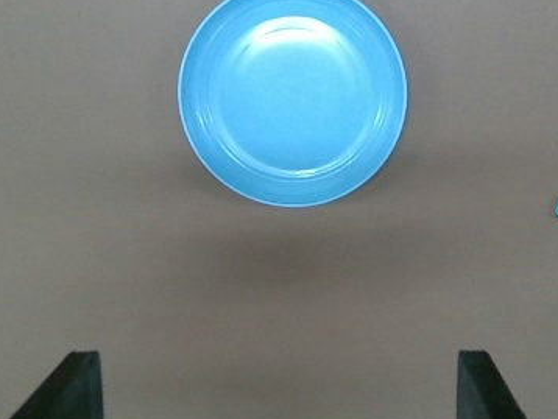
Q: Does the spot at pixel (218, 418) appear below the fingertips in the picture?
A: Yes
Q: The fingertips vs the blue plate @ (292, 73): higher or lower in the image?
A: Lower
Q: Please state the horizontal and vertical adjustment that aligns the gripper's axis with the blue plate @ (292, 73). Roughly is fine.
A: 1 cm left; 8 cm up
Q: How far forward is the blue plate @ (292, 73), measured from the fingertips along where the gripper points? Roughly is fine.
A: Around 39 cm
